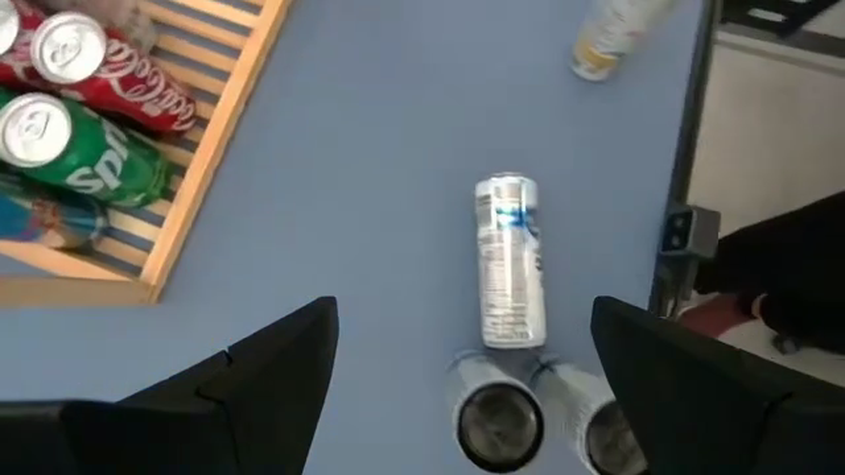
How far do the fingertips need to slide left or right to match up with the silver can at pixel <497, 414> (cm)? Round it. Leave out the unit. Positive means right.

3

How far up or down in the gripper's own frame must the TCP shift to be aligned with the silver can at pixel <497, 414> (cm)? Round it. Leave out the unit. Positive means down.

13

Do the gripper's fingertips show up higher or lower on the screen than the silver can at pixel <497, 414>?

higher

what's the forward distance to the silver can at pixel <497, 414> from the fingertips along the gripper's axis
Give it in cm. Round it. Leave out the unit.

11

